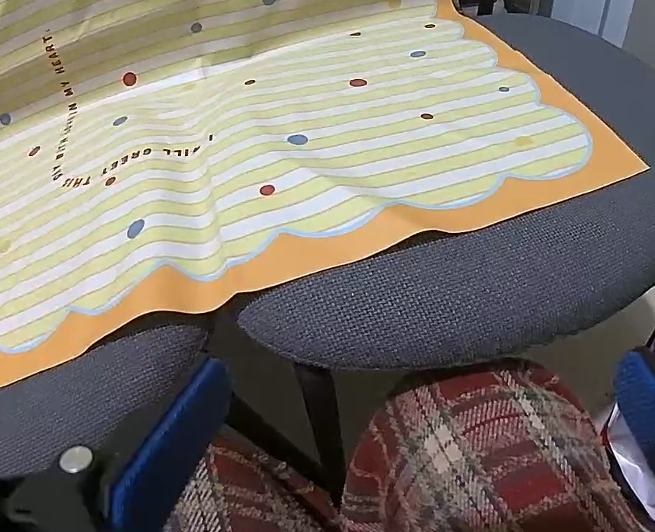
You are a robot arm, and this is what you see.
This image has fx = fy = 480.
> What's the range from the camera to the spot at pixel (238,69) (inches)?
17.6 in
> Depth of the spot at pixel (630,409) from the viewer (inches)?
3.6 in
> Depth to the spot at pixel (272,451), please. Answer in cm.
35.3 cm
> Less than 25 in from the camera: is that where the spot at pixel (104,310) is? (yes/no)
yes
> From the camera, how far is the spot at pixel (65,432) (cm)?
23.5 cm
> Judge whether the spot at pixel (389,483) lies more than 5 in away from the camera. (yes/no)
yes
